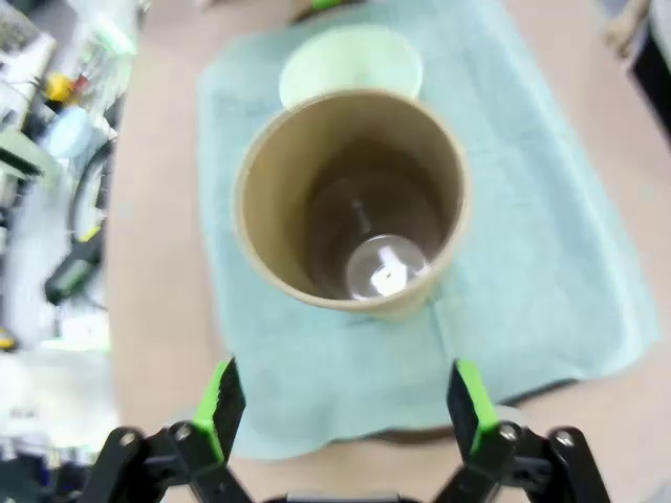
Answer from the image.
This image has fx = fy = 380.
real distance the point at (430, 485) to the point at (274, 421) (centimeters): 12.7
real distance the point at (156, 262) to the point at (203, 25) (centimeters): 33.6
real distance the point at (333, 461) to the point at (110, 276) (centimeters): 28.9
the point at (356, 400) distance from viewpoint (centimeters): 26.5
viewer distance to the point at (430, 485) (centimeters): 24.3
more remote of the point at (110, 276) and the point at (274, 421): point at (110, 276)
the point at (203, 25) distance from viewpoint (centimeters): 42.9
the point at (333, 461) camera range (centimeters): 26.3
